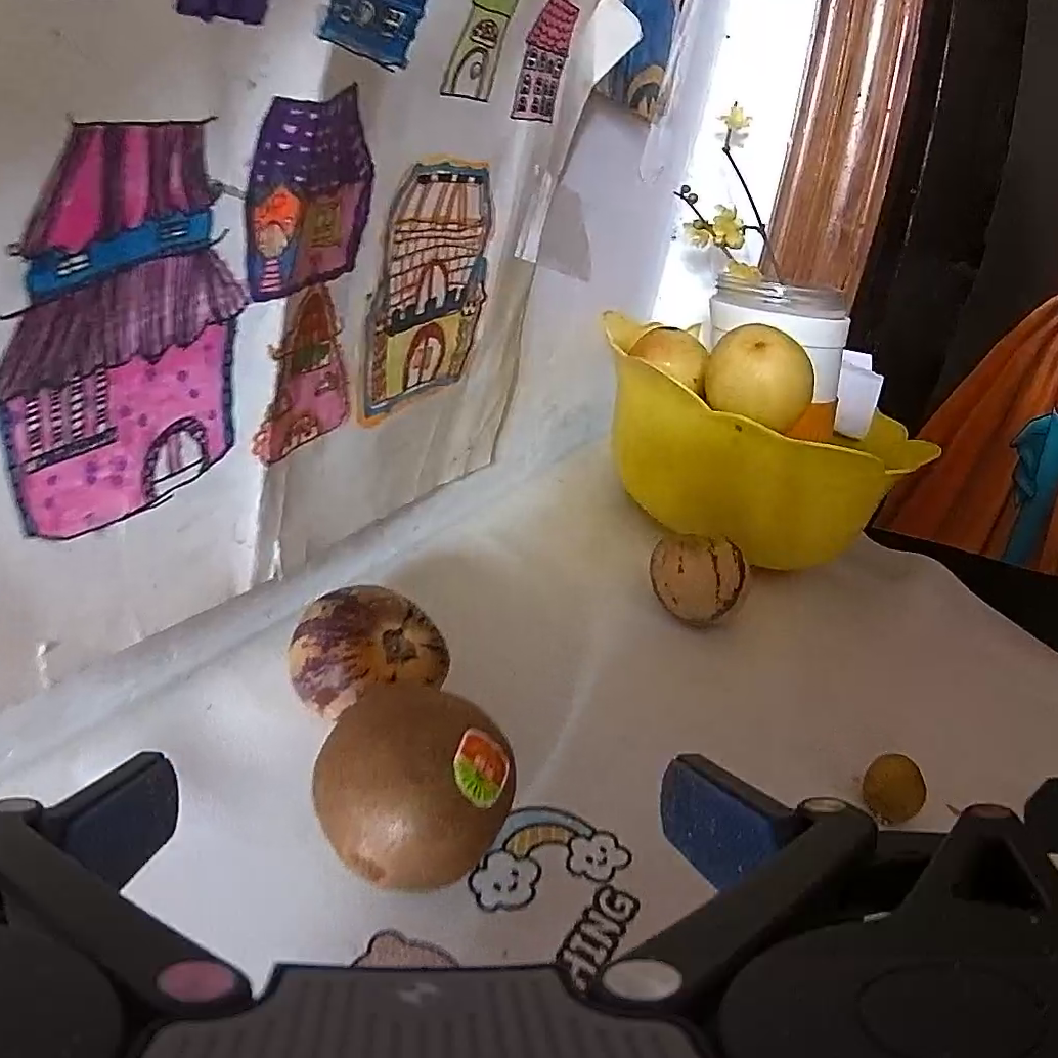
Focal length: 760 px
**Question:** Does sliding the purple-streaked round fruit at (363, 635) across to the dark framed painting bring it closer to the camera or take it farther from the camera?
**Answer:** Farther.

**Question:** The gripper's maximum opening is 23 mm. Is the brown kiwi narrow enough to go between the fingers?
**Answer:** No.

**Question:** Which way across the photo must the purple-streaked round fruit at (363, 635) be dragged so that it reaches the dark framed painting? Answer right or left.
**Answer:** Right.

